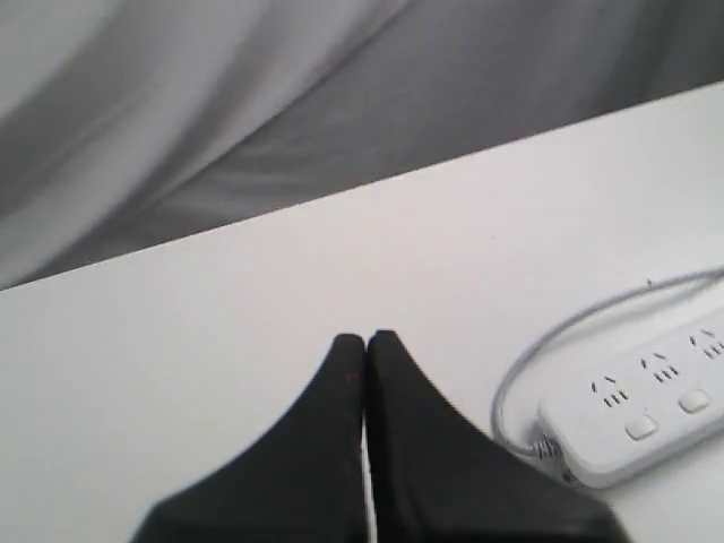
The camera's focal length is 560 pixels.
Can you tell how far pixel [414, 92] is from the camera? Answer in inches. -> About 45.0 in.
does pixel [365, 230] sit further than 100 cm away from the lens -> No.
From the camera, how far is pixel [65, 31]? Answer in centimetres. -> About 89.5 cm.
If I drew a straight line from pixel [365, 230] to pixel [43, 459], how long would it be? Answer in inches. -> About 14.9 in.
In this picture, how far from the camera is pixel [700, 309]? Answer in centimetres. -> About 46.1 cm.
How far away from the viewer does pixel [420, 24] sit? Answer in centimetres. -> About 105.8 cm.
